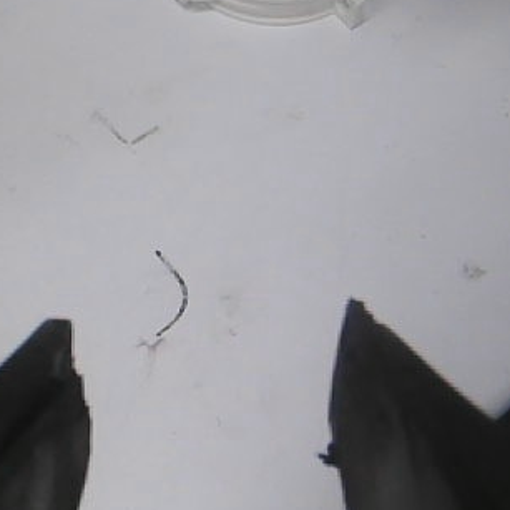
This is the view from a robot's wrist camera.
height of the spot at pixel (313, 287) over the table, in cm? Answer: Roughly 0 cm.
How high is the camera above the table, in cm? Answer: Roughly 35 cm.
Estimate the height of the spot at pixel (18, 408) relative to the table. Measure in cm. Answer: Roughly 26 cm.
